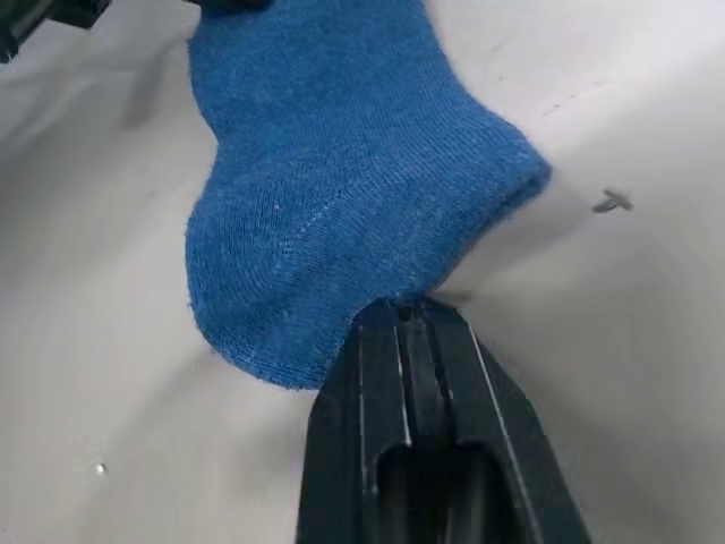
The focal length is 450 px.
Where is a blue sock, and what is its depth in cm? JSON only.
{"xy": [360, 172], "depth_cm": 10.8}
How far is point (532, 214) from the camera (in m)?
0.10
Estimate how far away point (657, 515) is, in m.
0.07
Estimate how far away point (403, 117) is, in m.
0.12
